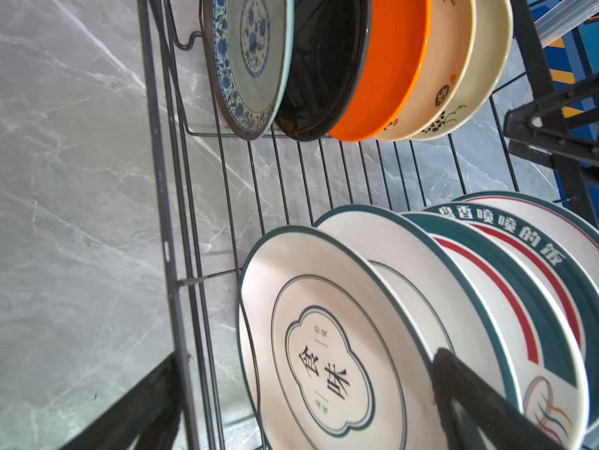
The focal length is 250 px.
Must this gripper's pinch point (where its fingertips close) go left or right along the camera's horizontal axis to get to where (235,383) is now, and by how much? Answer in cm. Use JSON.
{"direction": "left", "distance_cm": 6.0}

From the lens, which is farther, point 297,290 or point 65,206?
point 65,206

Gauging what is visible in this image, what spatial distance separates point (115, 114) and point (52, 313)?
0.156 metres

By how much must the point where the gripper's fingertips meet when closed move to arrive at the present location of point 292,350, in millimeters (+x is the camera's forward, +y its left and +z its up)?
(90, 8, -35)

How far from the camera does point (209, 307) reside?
9.02 inches

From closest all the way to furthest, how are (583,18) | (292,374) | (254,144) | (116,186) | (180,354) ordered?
(180,354), (292,374), (116,186), (254,144), (583,18)

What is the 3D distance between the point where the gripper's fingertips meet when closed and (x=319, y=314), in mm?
63

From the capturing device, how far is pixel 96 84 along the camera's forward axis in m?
0.227

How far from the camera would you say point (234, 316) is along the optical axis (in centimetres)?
23.5

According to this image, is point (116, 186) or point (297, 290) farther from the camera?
point (116, 186)

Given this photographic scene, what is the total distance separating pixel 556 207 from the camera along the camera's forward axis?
0.630 feet

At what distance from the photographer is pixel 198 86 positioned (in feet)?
0.846

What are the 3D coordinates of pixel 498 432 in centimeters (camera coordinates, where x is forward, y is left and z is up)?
(6.3, -5.1, -5.0)

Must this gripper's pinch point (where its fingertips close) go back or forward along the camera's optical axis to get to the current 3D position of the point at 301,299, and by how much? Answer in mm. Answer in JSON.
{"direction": "forward", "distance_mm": 74}

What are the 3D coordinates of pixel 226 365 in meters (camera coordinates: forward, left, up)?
(0.227, 0.064, -0.115)

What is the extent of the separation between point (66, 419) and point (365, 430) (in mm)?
206

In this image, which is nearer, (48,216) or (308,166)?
(48,216)

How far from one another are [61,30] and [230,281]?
249 mm

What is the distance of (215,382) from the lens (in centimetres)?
22.1

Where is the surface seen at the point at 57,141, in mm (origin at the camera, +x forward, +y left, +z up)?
(210, 193, 62)

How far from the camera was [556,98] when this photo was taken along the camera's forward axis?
0.475 feet

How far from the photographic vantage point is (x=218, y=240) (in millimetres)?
240

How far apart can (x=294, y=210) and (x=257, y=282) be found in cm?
9.8

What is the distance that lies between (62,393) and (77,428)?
0.026 m

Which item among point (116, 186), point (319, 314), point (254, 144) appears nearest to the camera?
point (319, 314)

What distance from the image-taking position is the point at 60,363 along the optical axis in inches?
7.48

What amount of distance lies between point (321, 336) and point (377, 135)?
0.147m
